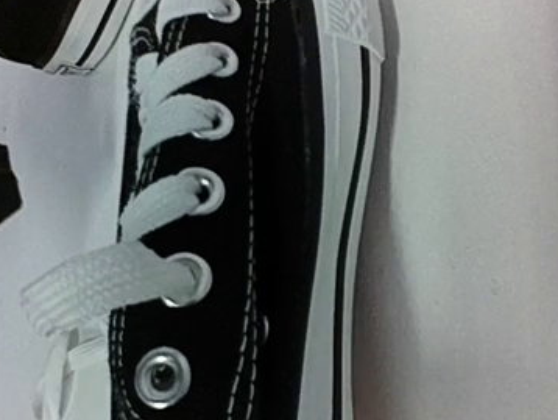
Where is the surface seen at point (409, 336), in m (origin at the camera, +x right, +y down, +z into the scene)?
(0.033, 0.031, 0.129)

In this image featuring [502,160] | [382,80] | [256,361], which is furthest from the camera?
[382,80]

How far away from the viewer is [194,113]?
0.11 metres

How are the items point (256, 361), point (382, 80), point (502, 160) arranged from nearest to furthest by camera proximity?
point (256, 361)
point (502, 160)
point (382, 80)

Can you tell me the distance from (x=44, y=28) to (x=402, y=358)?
207 mm

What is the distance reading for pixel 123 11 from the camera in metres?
0.23

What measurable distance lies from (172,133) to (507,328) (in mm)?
86

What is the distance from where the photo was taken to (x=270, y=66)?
12.3 cm

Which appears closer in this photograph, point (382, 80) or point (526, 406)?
point (526, 406)

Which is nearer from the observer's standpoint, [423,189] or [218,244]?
[218,244]

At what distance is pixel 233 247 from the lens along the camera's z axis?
0.340 ft

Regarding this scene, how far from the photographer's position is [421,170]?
13.2 cm

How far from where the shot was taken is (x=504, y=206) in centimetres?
11.6

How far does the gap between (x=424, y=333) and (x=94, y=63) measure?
0.656 ft

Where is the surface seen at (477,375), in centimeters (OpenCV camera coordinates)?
(4.7, 3.8, 11.6)

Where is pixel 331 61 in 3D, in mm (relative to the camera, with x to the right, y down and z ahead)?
(12, -34, 121)

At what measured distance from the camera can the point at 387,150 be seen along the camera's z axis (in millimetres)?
139

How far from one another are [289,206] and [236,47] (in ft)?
0.14

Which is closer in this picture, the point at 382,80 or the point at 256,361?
the point at 256,361

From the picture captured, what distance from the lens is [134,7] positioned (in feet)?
0.75

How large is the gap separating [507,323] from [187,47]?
0.319ft

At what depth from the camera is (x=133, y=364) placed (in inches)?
3.70
